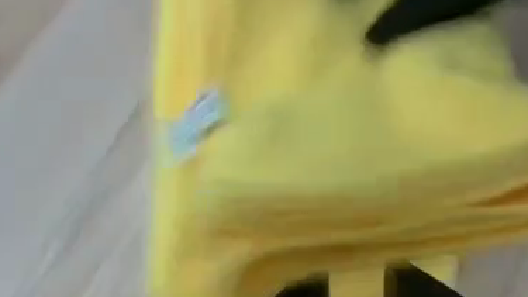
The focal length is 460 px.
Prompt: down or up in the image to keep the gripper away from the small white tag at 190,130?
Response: down

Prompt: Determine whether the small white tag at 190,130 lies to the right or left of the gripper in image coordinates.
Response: left

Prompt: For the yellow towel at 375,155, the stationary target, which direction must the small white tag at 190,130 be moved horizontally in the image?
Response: right

